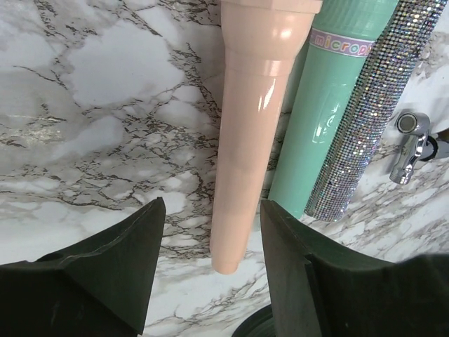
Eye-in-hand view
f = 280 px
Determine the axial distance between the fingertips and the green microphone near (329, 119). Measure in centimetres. Roughly 5.7 centimeters.
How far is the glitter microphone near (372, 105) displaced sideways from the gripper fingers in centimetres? 10.4 centimeters right.
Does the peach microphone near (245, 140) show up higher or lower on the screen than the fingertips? Higher.
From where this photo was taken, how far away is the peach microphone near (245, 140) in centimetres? Roughly 16.2 centimeters.
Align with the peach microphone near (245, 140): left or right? Right.
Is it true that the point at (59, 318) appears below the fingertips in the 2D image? Yes.
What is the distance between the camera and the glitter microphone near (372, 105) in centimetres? Roughly 18.2 centimeters.
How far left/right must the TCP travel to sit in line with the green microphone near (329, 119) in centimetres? 7.3 centimeters right.
